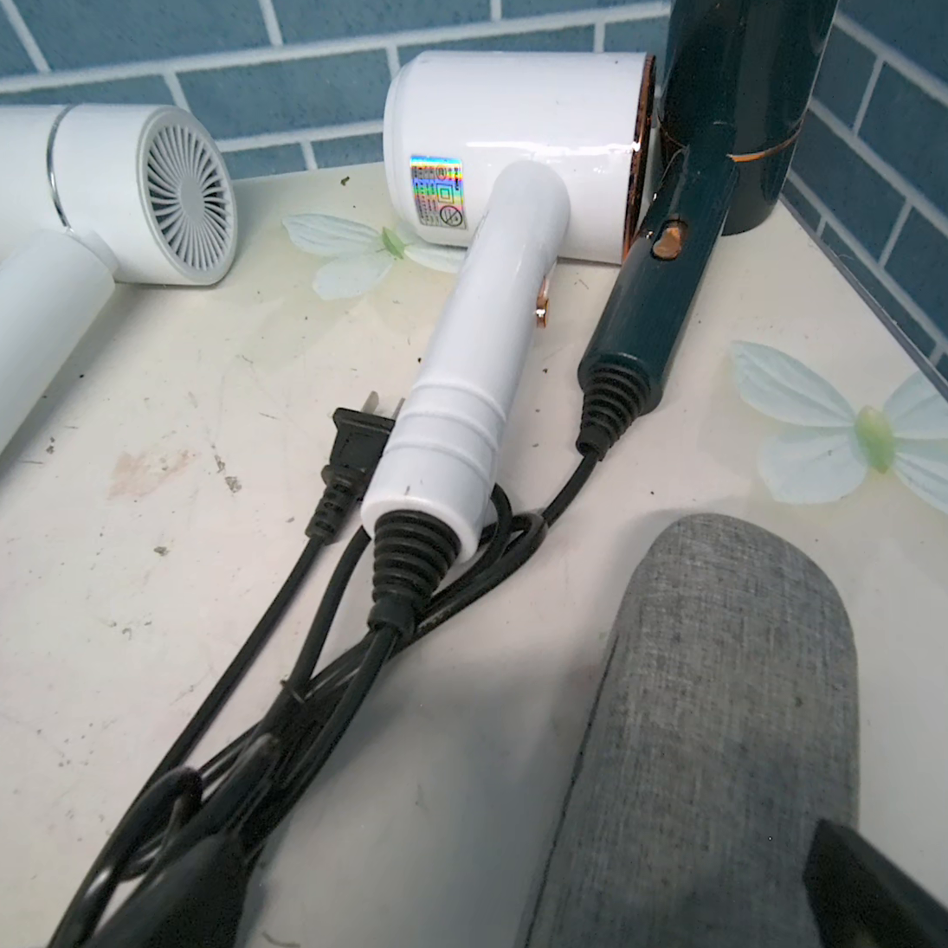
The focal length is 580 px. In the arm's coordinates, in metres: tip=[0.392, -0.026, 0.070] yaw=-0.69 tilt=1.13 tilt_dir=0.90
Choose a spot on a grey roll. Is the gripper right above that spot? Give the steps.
Grey roll: at (705, 702)
Where the gripper would land: (517, 900)
Offset right in the picture: about 0.041 m
Offset up in the picture: about 0.030 m
Picture right, in the arm's axes = (cos(yaw), sin(yaw)) = (cos(-0.69), sin(-0.69)) = (0.771, -0.637)
Picture up, in the arm's axes = (-sin(yaw), cos(yaw)) = (0.637, 0.771)
Move = offset right * picture right + offset up * picture up = 0.041 * (0.771, -0.637) + 0.030 * (0.637, 0.771) = (0.051, -0.003) m
Goal = tip + move = (0.392, -0.026) + (0.051, -0.003) = (0.443, -0.029) m
Distance to move = sqrt(0.051^2 + (-0.003)^2) = 0.051 m
Lined up (within 0.02 m)? 0.051 >= 0.02, so no
